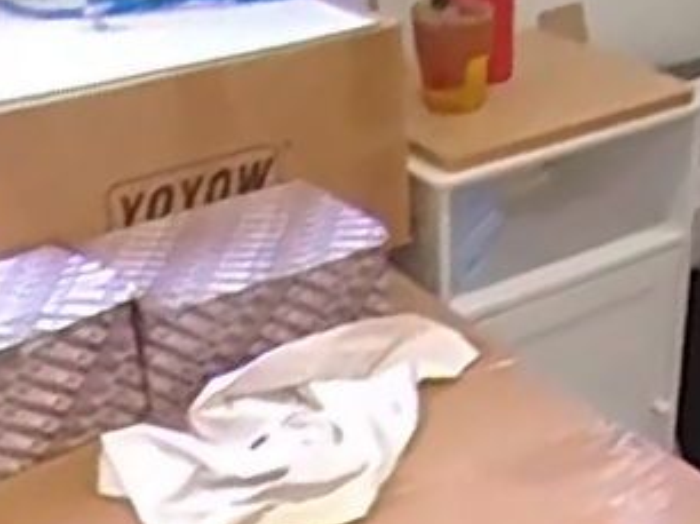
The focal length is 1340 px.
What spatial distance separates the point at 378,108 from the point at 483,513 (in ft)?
1.66

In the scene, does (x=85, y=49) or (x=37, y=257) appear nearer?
(x=37, y=257)

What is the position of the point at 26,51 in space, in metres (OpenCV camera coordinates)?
(-0.321, -0.209, 1.356)

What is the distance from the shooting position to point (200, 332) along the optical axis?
1.14m

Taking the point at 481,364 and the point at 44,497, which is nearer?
the point at 44,497

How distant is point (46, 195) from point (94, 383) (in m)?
0.33

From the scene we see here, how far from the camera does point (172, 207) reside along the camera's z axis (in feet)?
4.16

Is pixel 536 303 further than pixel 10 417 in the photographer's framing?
Yes

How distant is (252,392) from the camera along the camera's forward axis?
1.10 meters

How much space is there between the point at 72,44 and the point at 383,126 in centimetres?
32.8

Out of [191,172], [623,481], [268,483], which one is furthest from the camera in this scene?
[191,172]

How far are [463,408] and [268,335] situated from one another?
182 mm

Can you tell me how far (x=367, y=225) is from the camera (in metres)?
1.21

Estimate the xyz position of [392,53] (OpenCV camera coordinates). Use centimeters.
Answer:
(4.3, -21.0, 135.6)

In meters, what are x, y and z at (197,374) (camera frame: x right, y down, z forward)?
(-0.131, 0.097, 1.156)

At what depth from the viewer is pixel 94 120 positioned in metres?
1.32

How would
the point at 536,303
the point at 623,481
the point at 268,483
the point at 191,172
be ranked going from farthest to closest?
the point at 536,303 > the point at 191,172 > the point at 623,481 > the point at 268,483

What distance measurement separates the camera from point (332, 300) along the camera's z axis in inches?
47.58

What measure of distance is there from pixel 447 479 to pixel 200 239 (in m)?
0.31

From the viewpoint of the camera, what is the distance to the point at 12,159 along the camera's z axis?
4.381 ft

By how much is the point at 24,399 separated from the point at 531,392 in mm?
428

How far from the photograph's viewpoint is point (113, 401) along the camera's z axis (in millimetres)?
1119

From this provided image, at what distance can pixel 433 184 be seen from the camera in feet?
4.78
